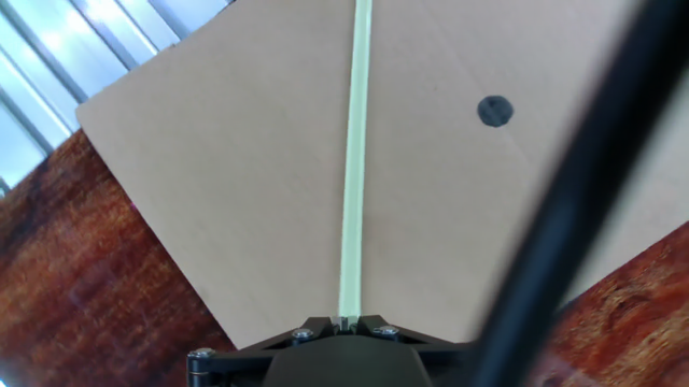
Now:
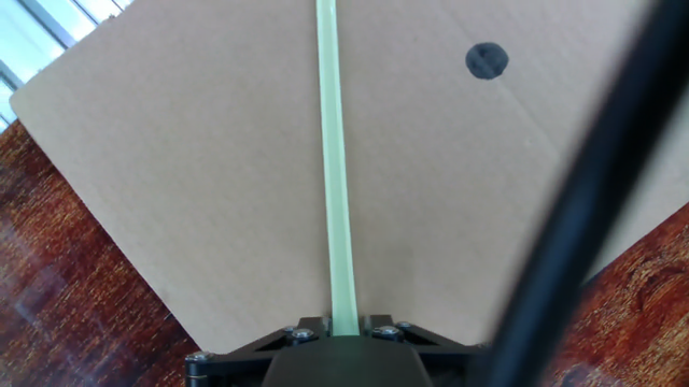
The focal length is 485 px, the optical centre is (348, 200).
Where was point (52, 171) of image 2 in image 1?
[108, 177]
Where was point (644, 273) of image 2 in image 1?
[615, 299]
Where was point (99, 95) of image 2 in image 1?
[157, 114]
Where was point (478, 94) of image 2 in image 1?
[485, 138]
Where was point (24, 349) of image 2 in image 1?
[74, 333]
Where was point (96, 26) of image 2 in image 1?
[157, 52]
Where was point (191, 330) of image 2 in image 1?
[224, 324]
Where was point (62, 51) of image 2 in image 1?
[126, 72]
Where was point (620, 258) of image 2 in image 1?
[595, 286]
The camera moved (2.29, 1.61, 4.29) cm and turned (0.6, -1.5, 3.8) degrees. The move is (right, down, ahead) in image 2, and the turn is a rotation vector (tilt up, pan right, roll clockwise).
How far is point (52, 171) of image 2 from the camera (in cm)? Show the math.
In image 1: (108, 177)
Lens distortion: small
Corrected for the turn = (108, 177) rotated by (-0.6, 1.5, -3.8) degrees = (123, 198)
Parallax in x = 123 − 52 = 71 px
Pixels from centre = 123 − 348 = -225 px
Depth = (focal length × move right − pixels from centre × move ahead) ÷ parallax = (485 × 2.29 − (-225) × 4.29) ÷ 71 = (1110.65 − (-965.25)) ÷ 71 = 2075.9 ÷ 71 = 29.2 cm
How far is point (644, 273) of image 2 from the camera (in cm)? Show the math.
In image 1: (615, 299)
Lens distortion: small
Corrected for the turn = (615, 299) rotated by (-0.6, 1.5, -3.8) degrees = (639, 287)
Parallax in y = 287 − 273 = 14 px
Pixels from centre = 287 − 200 = 87 px
Depth = (focal length × move down − pixels from centre × move ahead) ÷ parallax = (485 × 1.61 − 87 × 4.29) ÷ 14 = (780.85 − 373.23) ÷ 14 = 407.62 ÷ 14 = 29.1 cm
